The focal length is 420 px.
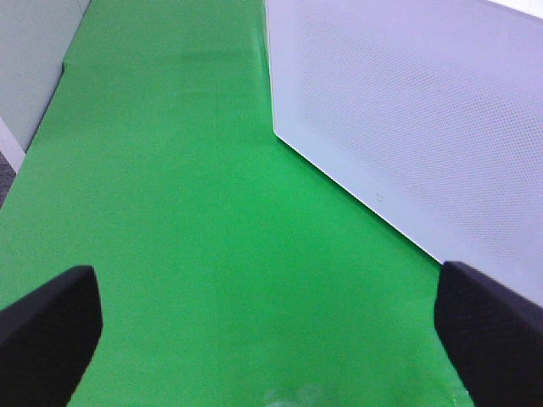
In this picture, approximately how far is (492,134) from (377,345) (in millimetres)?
197

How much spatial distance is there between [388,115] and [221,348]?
0.829 ft

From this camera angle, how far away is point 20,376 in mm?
85

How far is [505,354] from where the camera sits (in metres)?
0.092

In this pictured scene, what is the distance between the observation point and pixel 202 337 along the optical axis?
37.9 centimetres

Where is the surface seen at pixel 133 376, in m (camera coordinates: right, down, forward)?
(-0.116, 0.163, 0.359)

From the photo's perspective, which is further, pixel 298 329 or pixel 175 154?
pixel 175 154

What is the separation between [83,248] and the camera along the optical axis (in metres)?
0.464

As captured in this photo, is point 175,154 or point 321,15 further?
point 175,154

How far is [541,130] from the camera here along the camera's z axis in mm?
262

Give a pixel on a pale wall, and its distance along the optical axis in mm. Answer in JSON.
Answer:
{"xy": [34, 58], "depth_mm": 706}

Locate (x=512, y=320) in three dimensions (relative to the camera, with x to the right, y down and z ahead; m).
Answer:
(0.051, 0.028, 0.089)

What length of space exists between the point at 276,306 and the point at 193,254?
0.109 meters

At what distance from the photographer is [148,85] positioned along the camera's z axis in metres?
0.713

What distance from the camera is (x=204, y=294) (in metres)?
0.411

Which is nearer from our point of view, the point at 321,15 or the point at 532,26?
the point at 532,26

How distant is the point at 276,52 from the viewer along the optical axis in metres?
0.474

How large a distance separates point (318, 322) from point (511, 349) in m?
0.305
